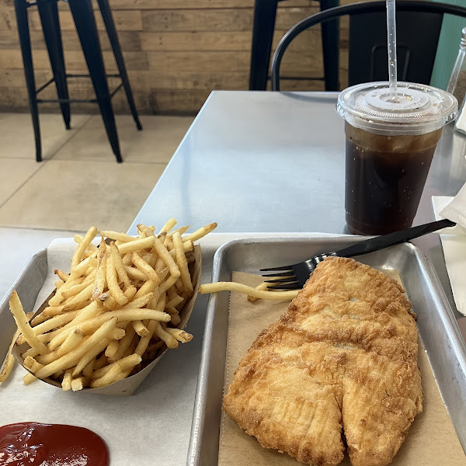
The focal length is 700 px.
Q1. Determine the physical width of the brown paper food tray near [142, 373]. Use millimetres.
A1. About 124 mm.

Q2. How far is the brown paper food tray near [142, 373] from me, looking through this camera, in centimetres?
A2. About 51.8 cm.

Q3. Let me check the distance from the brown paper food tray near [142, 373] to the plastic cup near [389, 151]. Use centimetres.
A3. About 26.4 cm.

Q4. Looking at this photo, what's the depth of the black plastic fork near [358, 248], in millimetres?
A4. About 593 mm.

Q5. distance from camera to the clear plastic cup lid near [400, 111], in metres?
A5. About 0.555 m.

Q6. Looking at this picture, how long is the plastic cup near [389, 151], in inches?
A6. About 5.1 in.

